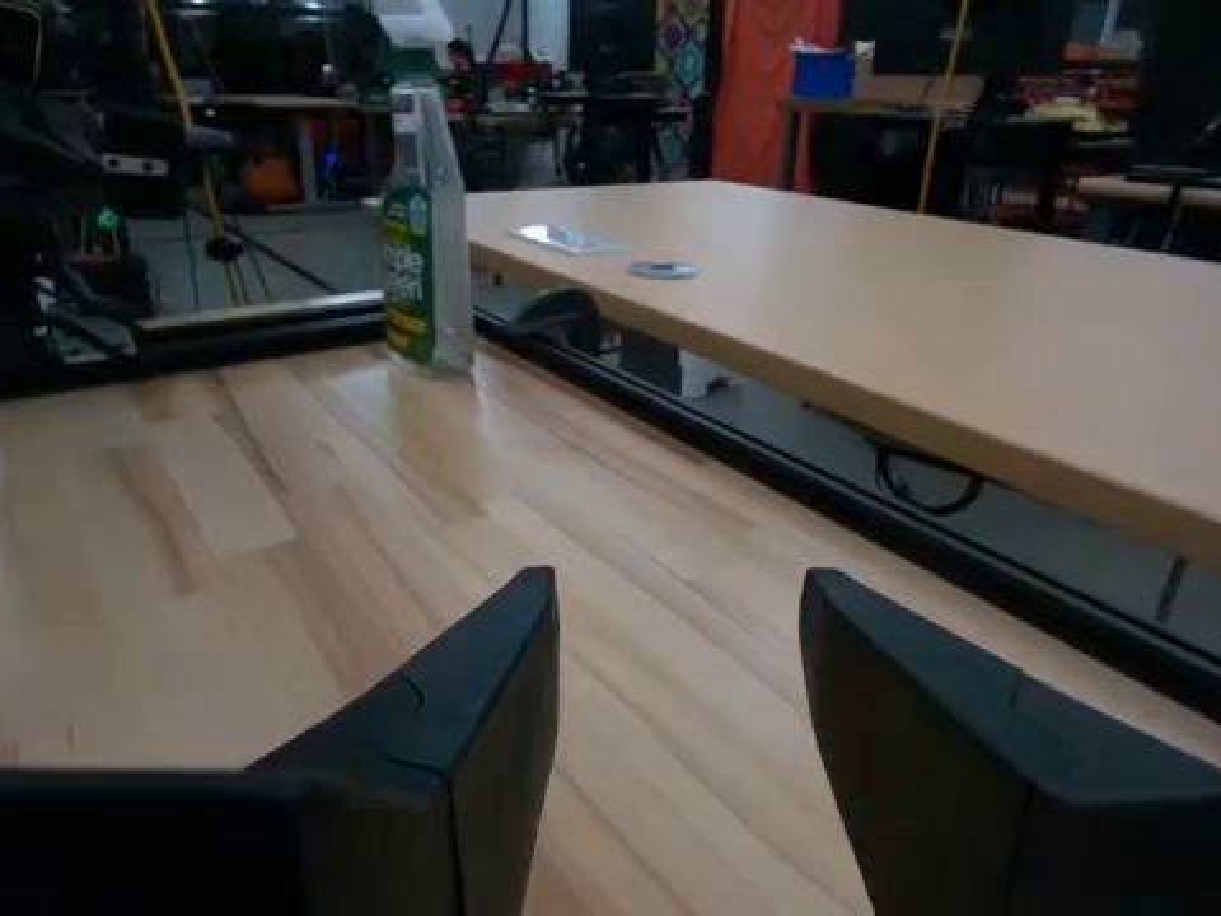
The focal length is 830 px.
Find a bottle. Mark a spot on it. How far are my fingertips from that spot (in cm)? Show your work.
Where the fingertips would meet: pixel (677, 603), depth ≈ 10.9 cm
Bottle: pixel (423, 194), depth ≈ 59.5 cm
Forward = object depth − fingertip depth = 59.5 − 10.9 = 48.6 cm
Right of the fingertips ≈ -13.6 cm
Down from the fingertips ≈ -21.2 cm
Total distance = √(forward² + right² + down²) = √(48.6² + (-13.6)² + (-21.2)²) = 54.7 cm
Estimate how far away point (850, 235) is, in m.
1.07
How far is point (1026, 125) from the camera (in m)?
2.38
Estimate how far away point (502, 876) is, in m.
0.08
